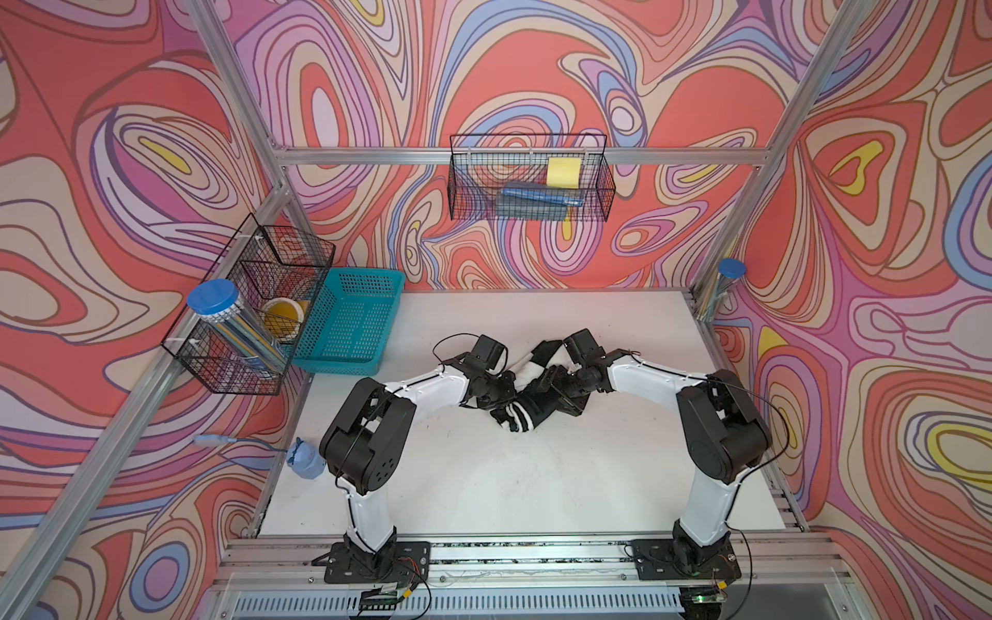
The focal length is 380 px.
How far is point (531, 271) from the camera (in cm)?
121.9
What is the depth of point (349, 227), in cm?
107.9
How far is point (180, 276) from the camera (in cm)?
66.5
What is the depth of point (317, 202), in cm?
101.2
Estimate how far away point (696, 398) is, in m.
0.51
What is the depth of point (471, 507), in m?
0.83
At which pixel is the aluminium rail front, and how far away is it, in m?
(547, 563), 0.762 m
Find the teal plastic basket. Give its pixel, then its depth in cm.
(347, 329), 112.9 cm
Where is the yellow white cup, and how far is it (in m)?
(283, 318), 0.715 m
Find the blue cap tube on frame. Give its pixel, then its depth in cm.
(730, 271), 103.7 cm
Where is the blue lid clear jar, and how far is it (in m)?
(216, 301), 0.574 m
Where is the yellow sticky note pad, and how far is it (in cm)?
(561, 172), 90.9 cm
